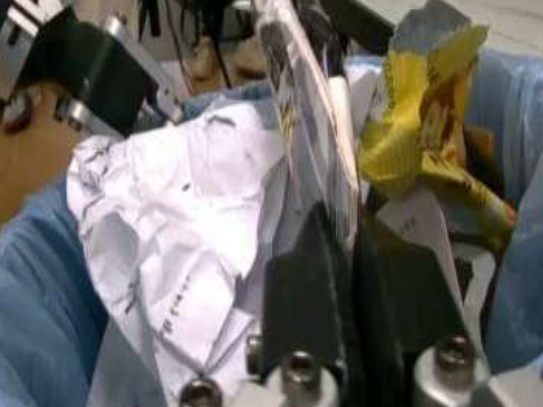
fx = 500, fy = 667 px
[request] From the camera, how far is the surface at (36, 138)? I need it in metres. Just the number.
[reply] 2.324
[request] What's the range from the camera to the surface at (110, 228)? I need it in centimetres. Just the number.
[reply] 19.3
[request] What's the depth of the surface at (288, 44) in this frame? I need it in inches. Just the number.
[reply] 6.0
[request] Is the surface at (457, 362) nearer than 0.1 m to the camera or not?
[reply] yes
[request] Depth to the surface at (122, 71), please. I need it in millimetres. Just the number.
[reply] 265
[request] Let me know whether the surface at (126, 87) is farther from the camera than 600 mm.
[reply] no
